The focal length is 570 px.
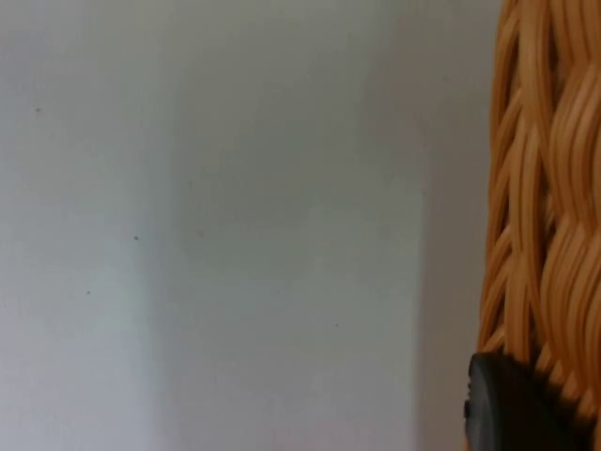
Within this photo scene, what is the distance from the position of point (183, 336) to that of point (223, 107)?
7.2 cm

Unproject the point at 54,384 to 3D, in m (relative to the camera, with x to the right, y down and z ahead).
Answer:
(-0.073, 0.044, 0.171)

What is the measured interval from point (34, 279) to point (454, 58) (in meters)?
0.150

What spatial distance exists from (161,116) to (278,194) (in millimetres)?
43

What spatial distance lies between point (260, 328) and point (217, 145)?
0.063m

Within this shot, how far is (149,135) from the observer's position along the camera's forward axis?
0.165 meters

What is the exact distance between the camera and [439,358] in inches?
8.96

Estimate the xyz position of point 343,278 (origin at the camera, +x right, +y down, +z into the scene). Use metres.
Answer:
(0.014, 0.015, 0.201)

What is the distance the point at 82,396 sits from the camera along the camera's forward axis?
0.175m

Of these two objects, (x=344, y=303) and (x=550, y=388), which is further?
(x=344, y=303)

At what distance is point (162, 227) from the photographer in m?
0.172

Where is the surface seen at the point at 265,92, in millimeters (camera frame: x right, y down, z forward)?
(-12, -43, 174)

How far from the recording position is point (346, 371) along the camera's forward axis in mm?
211

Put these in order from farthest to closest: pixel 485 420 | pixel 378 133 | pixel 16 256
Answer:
pixel 378 133 > pixel 16 256 > pixel 485 420

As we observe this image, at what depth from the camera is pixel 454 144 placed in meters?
0.206

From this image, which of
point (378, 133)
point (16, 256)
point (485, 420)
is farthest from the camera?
point (378, 133)

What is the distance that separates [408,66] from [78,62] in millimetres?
102

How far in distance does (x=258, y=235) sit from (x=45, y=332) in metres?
0.068

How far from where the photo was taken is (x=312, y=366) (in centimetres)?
20.5

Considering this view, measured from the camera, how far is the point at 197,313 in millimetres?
183

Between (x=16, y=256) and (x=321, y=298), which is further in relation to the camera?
(x=321, y=298)

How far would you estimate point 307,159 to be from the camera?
185 millimetres
